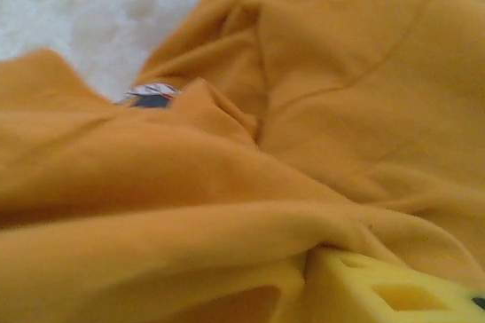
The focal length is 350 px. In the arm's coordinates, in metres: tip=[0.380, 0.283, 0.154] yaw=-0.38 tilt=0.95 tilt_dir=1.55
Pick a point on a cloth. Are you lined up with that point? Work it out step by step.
Cloth: pixel (283, 145)
Where the gripper would land if lowered straight down: (203, 263)
Offset right in the image ≈ 0.004 m
Offset up in the image ≈ 0.067 m
Image right, in the arm's axes = (cos(yaw), sin(yaw)) = (cos(-0.38), sin(-0.38)) = (0.929, -0.371)
Image up, in the arm's axes = (-sin(yaw), cos(yaw)) = (0.371, 0.929)
Move = offset right × image right + offset up × image up = 0.004 × (0.929, -0.371) + 0.067 × (0.371, 0.929) = (0.029, 0.061) m
New position = tip + move = (0.380, 0.283) + (0.029, 0.061) = (0.409, 0.344) m
Distance to move = √(0.029² + 0.061²) = 0.068 m
Lined up (within 0.02 m)? 0.068 ≥ 0.02, so no
